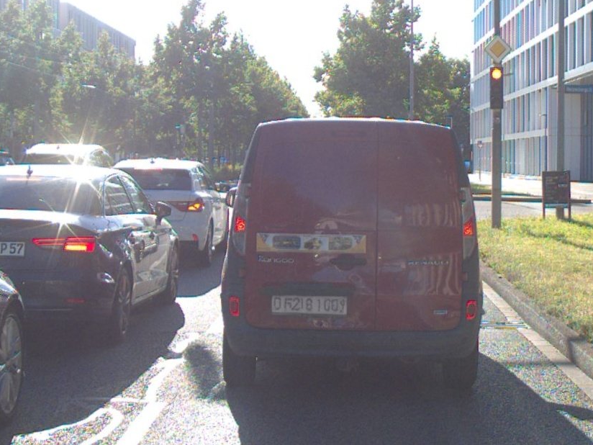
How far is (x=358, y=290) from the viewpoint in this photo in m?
7.50

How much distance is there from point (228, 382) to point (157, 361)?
1014mm

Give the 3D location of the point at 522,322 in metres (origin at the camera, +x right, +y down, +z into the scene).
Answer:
(2.26, 0.95, 11.52)

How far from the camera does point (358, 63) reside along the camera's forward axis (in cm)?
6604

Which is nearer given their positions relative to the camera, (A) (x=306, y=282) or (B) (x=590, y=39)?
(A) (x=306, y=282)

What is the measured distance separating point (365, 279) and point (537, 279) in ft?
21.4

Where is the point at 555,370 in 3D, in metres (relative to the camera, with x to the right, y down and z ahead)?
(1.95, 1.07, 8.74)

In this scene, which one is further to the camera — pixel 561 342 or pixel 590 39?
pixel 590 39

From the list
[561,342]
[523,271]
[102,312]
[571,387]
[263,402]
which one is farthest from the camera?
[523,271]

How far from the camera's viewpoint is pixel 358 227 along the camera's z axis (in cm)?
745

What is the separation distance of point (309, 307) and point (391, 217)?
2.48 ft

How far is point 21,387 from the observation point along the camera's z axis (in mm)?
6844

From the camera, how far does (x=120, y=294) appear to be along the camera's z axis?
950 centimetres

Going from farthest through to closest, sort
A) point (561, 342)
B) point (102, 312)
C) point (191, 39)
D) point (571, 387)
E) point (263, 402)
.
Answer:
point (191, 39), point (561, 342), point (102, 312), point (571, 387), point (263, 402)

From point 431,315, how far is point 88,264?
2.96m

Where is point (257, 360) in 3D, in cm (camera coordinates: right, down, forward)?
(-26, 87, 780)

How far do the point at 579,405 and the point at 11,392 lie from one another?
11.5 ft

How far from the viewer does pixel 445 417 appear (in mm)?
7176

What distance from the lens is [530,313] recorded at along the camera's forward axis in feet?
38.4

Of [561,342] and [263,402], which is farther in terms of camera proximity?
[561,342]

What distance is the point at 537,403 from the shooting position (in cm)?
756

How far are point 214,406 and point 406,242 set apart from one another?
1562 mm

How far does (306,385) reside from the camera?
306 inches
